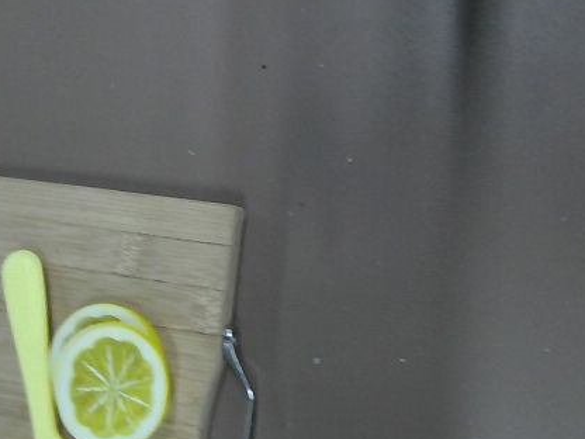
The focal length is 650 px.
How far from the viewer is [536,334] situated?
0.31m

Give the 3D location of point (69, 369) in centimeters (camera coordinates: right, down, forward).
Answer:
(-10.8, 7.3, 32.7)

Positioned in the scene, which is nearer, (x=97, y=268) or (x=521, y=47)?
(x=521, y=47)

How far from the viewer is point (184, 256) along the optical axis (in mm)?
334

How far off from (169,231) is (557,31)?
0.720ft

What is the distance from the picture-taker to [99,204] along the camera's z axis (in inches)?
13.64

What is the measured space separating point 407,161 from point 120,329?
0.537ft

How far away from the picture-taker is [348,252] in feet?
1.09

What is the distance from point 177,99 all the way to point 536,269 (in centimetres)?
20.8

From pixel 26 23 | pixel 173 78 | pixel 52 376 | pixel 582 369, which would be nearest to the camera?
pixel 582 369

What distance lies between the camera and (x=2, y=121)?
382mm

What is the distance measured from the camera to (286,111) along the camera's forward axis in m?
0.34

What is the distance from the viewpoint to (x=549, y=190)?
0.31 m

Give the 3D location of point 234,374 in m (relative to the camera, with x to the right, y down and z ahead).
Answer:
(-0.030, 0.080, 0.339)

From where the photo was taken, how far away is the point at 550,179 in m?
0.31

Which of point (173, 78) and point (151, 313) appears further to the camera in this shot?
point (173, 78)

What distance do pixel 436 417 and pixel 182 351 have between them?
0.427ft

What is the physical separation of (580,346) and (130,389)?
0.22 m

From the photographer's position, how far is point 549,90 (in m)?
0.31

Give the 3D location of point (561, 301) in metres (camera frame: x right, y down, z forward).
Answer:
(0.130, 0.040, 0.306)

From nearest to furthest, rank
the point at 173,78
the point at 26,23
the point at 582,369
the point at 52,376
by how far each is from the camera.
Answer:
the point at 582,369 → the point at 52,376 → the point at 173,78 → the point at 26,23

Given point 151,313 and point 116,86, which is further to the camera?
point 116,86
